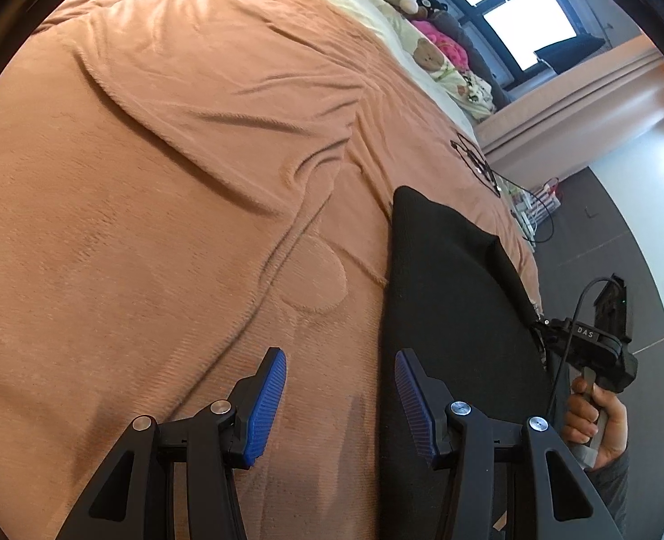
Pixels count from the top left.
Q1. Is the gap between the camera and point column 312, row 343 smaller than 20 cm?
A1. Yes.

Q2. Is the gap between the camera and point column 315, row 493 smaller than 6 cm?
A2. No.

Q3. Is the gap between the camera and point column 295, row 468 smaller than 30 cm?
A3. Yes.

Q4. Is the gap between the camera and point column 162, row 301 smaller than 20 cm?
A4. Yes.

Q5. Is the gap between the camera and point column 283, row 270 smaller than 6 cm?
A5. No.

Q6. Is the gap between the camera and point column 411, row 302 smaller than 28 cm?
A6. Yes.

